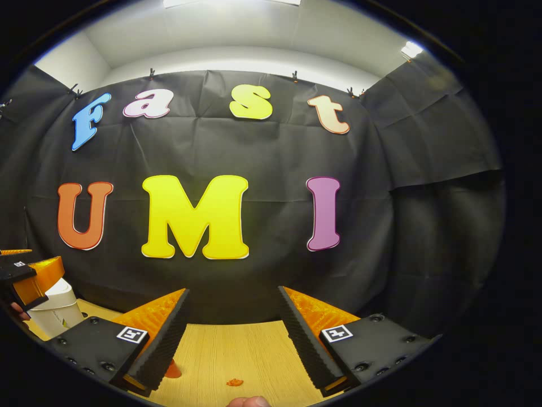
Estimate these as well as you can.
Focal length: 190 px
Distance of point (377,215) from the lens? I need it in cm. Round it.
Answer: 79cm
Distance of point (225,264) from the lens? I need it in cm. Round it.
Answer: 54cm
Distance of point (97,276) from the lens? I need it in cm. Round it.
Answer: 37cm
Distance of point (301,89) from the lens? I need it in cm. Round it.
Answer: 88cm
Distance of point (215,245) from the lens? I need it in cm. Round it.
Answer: 53cm
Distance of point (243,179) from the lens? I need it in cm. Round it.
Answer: 60cm
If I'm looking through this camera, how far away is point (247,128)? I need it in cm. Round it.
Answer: 68cm
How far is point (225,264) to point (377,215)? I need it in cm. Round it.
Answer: 74cm
